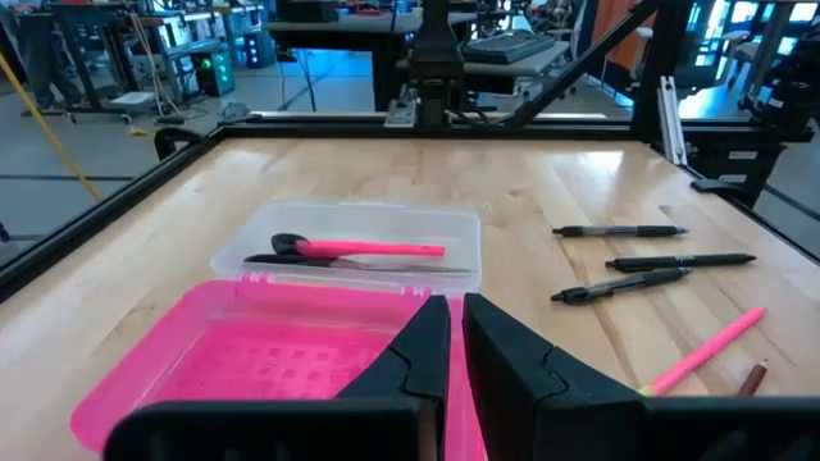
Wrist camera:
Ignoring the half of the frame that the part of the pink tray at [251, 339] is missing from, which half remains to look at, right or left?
Left.

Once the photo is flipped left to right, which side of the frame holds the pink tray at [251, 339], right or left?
Right.

